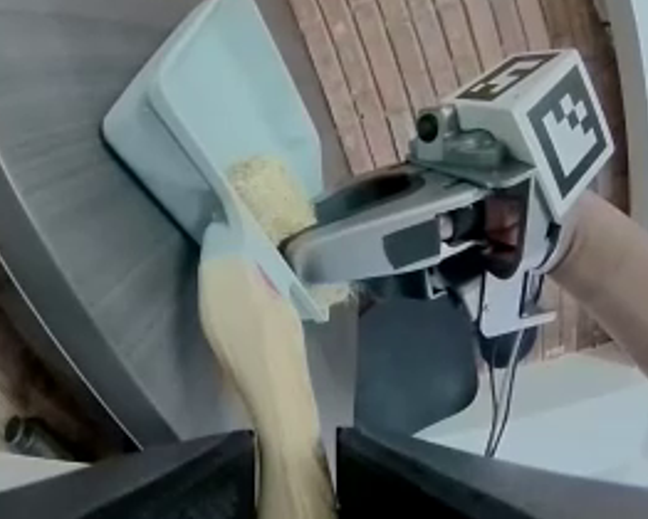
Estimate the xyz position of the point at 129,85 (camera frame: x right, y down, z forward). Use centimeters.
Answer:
(-7.9, -7.2, 13.3)

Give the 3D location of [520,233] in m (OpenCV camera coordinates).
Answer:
(0.098, -0.013, 0.177)

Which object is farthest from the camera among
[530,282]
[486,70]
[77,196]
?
[486,70]

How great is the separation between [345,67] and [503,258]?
2.356ft

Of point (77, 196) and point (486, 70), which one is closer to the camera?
point (77, 196)

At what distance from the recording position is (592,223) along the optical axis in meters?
0.22

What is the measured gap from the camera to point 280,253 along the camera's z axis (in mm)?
176

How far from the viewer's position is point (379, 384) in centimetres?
87.0

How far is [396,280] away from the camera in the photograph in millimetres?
222

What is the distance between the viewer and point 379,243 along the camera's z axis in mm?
173

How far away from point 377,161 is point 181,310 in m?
0.78

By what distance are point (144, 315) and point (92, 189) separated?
4.8 cm

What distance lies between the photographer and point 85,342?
0.341ft

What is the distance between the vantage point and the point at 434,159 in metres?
0.22

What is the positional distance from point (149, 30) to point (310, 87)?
520 millimetres

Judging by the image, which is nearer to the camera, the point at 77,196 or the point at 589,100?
the point at 77,196

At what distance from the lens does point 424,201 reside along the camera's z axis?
17.7 centimetres

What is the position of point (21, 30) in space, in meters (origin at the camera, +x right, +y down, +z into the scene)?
(-0.097, -0.076, 0.088)

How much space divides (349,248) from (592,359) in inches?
49.02

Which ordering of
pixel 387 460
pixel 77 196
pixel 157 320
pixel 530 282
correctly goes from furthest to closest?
1. pixel 530 282
2. pixel 157 320
3. pixel 77 196
4. pixel 387 460

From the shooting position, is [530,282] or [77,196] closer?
[77,196]

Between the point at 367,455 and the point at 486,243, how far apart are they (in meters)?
0.15

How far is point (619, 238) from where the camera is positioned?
0.22 meters
